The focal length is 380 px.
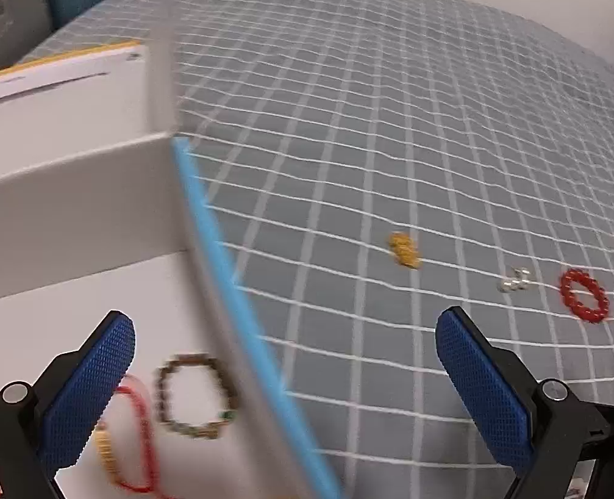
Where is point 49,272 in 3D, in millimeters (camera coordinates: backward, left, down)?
(-246, 202, 23)

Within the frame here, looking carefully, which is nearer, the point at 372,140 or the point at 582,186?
the point at 372,140

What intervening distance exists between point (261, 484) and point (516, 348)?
0.24 m

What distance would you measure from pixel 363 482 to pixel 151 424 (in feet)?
0.48

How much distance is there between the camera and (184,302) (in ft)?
0.90

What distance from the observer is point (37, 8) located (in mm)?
524

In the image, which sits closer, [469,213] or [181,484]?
[181,484]

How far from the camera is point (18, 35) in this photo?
505 mm

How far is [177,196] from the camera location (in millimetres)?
248

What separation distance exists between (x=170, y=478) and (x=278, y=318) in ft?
0.47

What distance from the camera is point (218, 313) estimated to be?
236 mm

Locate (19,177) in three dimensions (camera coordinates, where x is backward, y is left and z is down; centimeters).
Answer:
(-17.2, 17.1, -3.9)

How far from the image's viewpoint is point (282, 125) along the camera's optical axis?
0.45m

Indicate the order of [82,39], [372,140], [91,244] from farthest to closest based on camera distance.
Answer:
1. [82,39]
2. [372,140]
3. [91,244]

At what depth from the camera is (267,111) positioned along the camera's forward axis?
1.515ft

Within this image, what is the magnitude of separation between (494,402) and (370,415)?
7.32 inches

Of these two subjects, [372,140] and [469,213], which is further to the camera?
[372,140]

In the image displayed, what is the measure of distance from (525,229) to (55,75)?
581 millimetres

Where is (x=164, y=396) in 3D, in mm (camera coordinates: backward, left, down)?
(-232, 95, 103)

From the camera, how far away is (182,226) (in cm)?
27.6

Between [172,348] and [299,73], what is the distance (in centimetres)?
45.8

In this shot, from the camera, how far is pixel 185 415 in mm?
227

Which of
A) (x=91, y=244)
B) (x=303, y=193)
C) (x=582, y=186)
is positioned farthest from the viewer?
(x=582, y=186)
